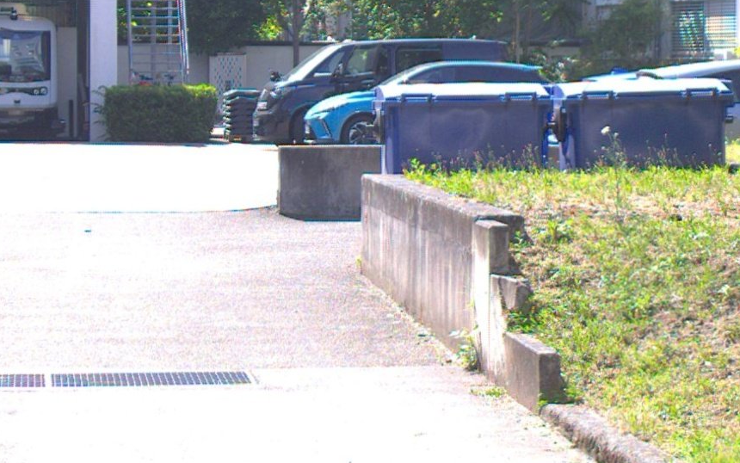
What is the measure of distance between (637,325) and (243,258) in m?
8.82

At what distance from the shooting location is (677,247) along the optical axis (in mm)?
14993

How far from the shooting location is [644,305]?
14177 mm

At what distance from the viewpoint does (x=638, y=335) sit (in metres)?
13.9

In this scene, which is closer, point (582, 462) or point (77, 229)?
point (582, 462)

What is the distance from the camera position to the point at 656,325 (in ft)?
45.9

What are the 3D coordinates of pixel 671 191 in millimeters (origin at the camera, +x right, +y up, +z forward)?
(1830, 241, 17986)

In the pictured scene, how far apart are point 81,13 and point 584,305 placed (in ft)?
177

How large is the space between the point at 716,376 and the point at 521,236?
1937 mm

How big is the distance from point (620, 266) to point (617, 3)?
5467 cm

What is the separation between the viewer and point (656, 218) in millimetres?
15431

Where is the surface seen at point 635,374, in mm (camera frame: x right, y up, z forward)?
(1198, -640, 13401)

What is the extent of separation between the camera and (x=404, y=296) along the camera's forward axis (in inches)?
752

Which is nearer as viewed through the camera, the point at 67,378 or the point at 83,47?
the point at 67,378

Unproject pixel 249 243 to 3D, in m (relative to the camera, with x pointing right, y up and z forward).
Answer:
(-0.99, -0.10, 24.02)

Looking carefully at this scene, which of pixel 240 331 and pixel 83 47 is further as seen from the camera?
pixel 83 47

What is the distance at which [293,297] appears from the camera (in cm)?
1898

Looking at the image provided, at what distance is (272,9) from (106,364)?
52570 mm

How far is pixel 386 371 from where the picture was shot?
50.1 ft

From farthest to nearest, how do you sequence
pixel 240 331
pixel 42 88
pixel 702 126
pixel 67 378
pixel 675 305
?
pixel 42 88, pixel 702 126, pixel 240 331, pixel 67 378, pixel 675 305

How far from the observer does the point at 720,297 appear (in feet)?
46.3

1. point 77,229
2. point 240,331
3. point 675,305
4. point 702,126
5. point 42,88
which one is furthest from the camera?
point 42,88

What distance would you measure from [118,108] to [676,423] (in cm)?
4468
